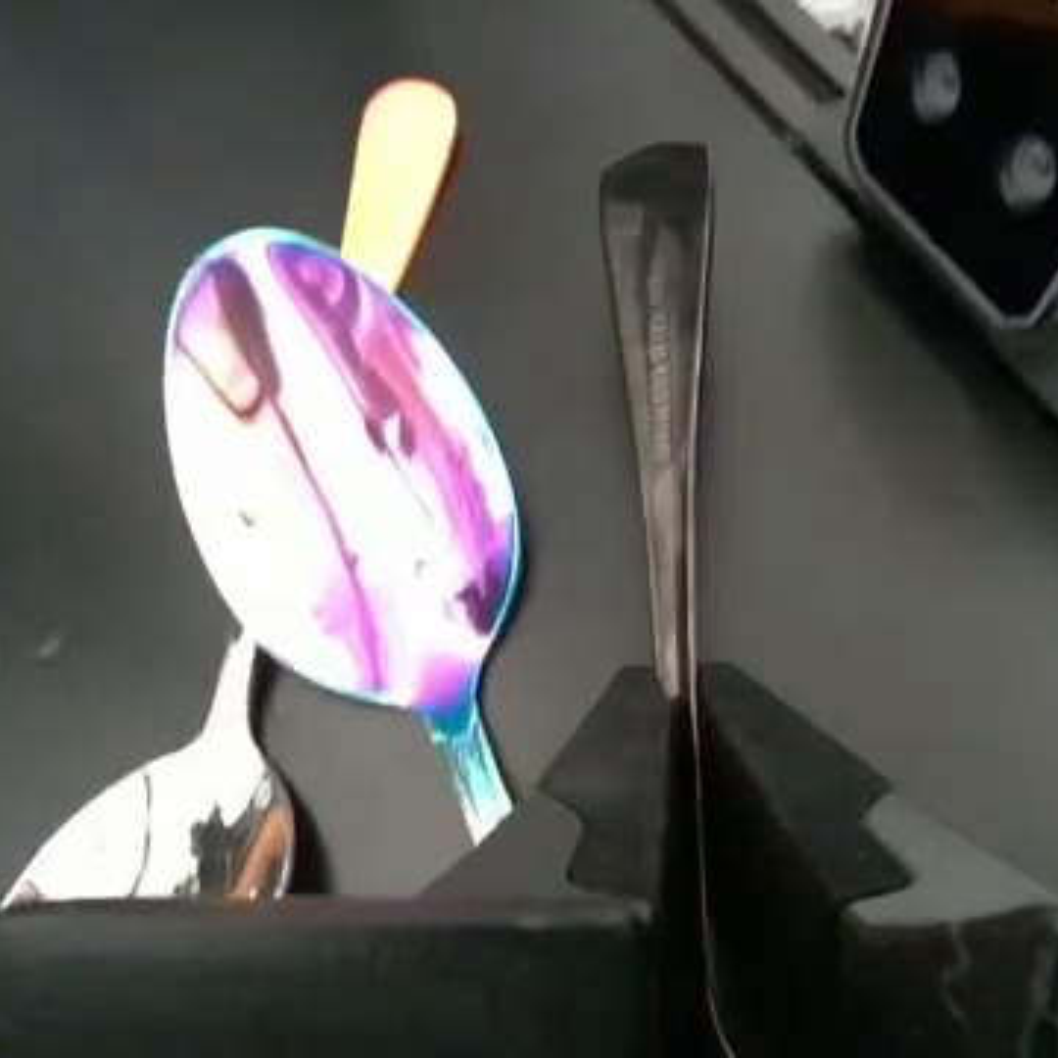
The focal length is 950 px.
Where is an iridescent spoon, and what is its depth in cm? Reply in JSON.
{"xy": [345, 483], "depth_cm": 12.6}
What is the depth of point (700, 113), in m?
0.169
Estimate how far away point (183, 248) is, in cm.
17.2
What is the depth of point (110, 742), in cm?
13.4
